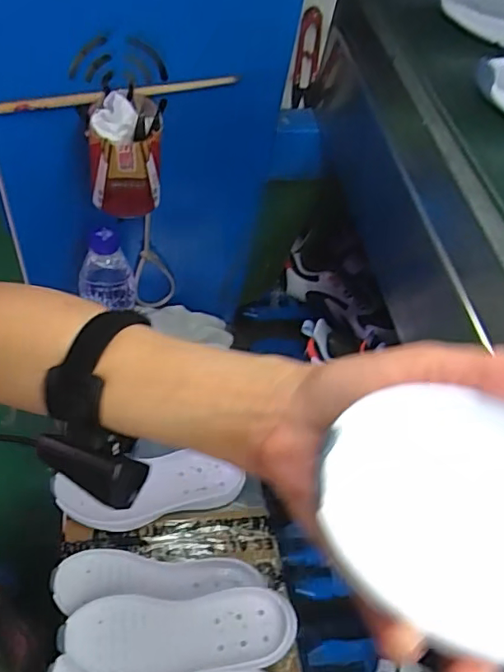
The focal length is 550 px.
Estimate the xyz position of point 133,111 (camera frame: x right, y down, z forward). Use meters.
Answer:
(-0.106, -0.191, 0.489)

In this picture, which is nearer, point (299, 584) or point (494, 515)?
point (494, 515)

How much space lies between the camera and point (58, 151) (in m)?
0.56

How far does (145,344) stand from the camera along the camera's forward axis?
29.0 centimetres

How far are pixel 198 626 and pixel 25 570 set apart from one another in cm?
85.2

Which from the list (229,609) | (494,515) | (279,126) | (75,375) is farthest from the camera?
(279,126)

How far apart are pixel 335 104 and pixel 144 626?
559mm

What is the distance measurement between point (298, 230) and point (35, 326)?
1.702ft

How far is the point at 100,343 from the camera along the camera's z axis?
29.8 centimetres

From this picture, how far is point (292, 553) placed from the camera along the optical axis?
0.64 m

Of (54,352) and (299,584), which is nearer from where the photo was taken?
(54,352)

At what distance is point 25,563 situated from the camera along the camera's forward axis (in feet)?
3.84

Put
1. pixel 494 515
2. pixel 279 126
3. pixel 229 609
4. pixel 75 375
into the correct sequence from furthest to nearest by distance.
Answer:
pixel 279 126
pixel 229 609
pixel 75 375
pixel 494 515

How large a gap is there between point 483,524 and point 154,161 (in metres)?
0.41

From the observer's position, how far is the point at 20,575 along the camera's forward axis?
1.15 metres

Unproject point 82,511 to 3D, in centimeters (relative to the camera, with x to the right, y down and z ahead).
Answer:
(-18.8, 19.4, 57.1)

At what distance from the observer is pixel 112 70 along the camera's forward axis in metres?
0.49

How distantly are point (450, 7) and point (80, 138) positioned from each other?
357 millimetres

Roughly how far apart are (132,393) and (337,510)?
0.14 meters

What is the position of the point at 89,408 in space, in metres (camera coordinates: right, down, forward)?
(-0.091, 0.041, 0.293)

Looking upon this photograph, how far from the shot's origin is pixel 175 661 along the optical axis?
0.48m

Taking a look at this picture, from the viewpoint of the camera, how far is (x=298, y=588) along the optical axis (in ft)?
2.06

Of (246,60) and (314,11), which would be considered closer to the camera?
(314,11)
